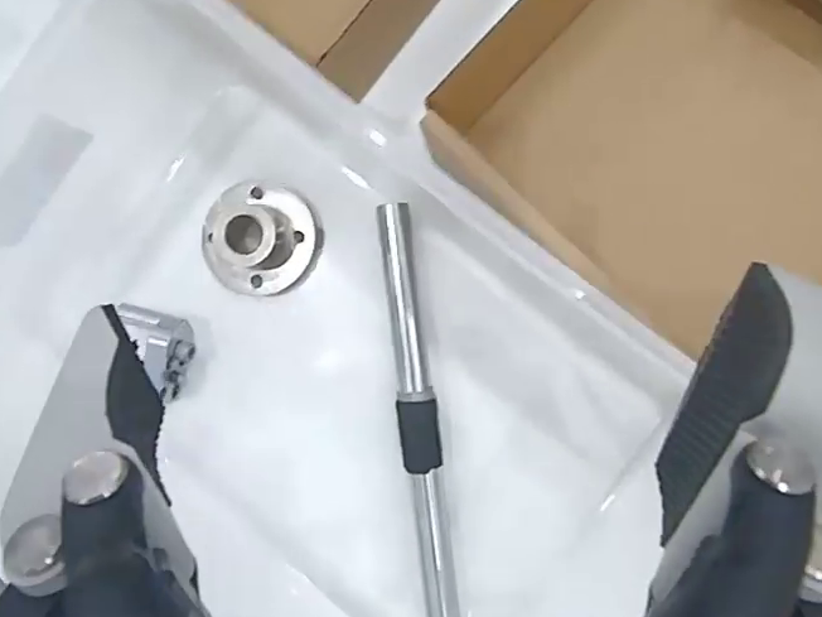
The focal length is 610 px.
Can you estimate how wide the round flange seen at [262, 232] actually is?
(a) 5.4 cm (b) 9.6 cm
a

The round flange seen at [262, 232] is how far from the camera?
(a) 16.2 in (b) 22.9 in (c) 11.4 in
c

